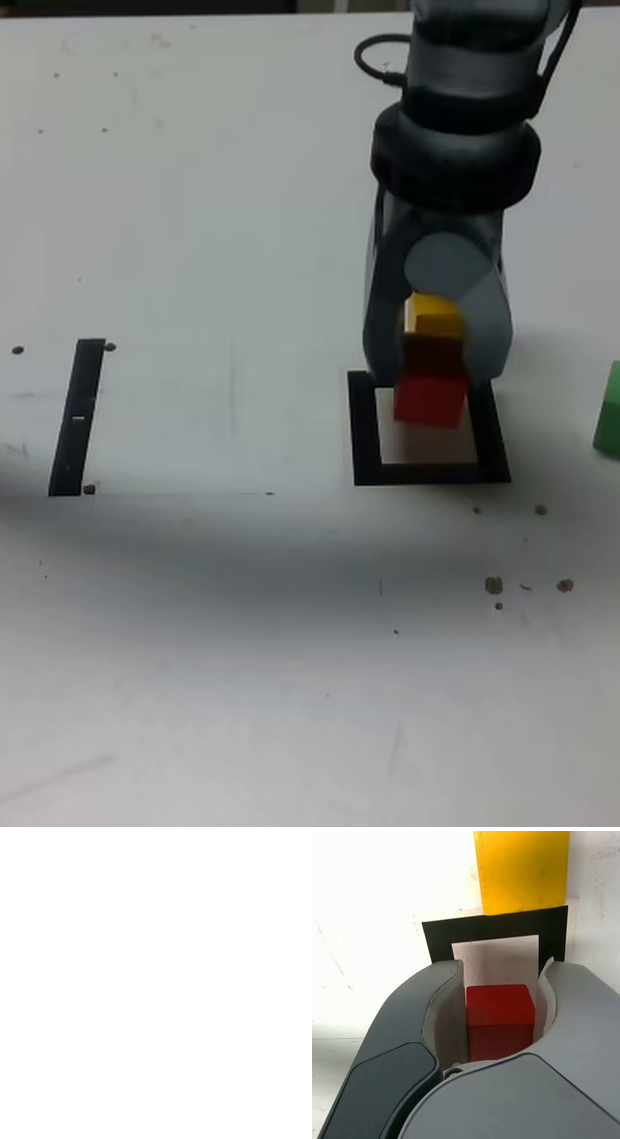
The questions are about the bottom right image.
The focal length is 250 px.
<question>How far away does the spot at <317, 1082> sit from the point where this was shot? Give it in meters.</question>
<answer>about 0.30 m</answer>
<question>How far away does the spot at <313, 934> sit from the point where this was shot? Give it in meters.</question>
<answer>about 0.19 m</answer>
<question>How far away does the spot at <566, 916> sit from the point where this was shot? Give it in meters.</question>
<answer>about 0.16 m</answer>
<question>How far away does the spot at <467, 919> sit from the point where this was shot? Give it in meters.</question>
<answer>about 0.17 m</answer>
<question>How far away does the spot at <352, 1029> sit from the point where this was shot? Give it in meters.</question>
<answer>about 0.24 m</answer>
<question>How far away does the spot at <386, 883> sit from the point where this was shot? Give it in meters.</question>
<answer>about 0.16 m</answer>
